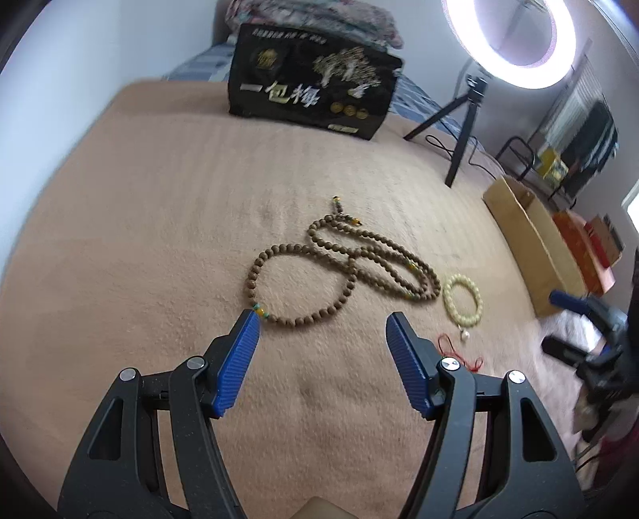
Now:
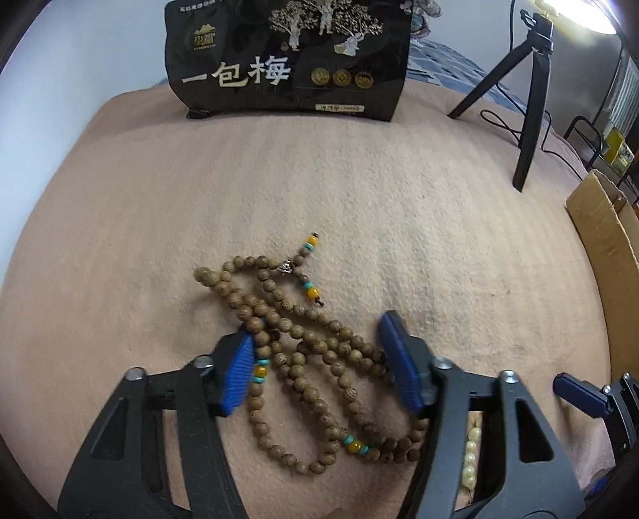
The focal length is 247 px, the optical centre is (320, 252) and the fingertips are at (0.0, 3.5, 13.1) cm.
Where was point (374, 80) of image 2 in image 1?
[368, 114]
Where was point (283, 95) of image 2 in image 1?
[309, 114]
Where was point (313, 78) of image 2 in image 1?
[331, 108]
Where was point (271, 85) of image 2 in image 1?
[303, 106]
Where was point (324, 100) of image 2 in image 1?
[334, 122]
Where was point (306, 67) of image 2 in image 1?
[328, 99]
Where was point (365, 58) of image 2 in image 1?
[365, 99]
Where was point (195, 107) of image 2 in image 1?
[238, 108]
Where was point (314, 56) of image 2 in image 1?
[335, 93]
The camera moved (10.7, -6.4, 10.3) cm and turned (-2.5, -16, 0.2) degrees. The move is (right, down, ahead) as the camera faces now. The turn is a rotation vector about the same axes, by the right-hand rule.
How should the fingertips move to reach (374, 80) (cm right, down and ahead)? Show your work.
Same point in image 1: (368, 114)
Lens distortion: large, but it has little effect on this depth
Corrected for the turn = (368, 114) rotated by (2.5, 16, -0.2) degrees = (448, 84)
Disparity in x = 448 − 374 = 74 px
Pixels from centre = 448 − 320 = 128 px
Depth = (focal length × move right − pixels from centre × move ahead) / disparity = (247 × 10.7 − 128 × 10.3) / 74 = (2642.9 − 1318.4) / 74 = 1324.5 / 74 = 17.9 cm
Right of the camera ≈ 4.8 cm
Down from the camera ≈ -15.6 cm
From the fingertips = (right, down, depth) − fingertips = (4.8, -15.6, 17.9) − (0.0, 3.5, 13.1) = (4.8, -19.1, 4.8) cm
Is that point where the fingertips would close? no
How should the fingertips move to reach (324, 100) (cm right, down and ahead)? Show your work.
Same point in image 1: (334, 122)
Lens distortion: large, but it has little effect on this depth
Corrected for the turn = (334, 122) rotated by (2.5, 16, -0.2) degrees = (407, 100)
Disparity in x = 407 − 324 = 83 px
Pixels from centre = 407 − 320 = 87 px
Depth = (focal length × move right − pixels from centre × move ahead) / disparity = (247 × 10.7 − 87 × 10.3) / 83 = (2642.9 − 896.1) / 83 = 1746.8 / 83 = 21.0 cm
Right of the camera ≈ 0.3 cm
Down from the camera ≈ -15.0 cm
From the fingertips = (right, down, depth) − fingertips = (0.3, -15.0, 21.0) − (0.0, 3.5, 13.1) = (0.3, -18.5, 7.9) cm
Is that point where the fingertips would close? no
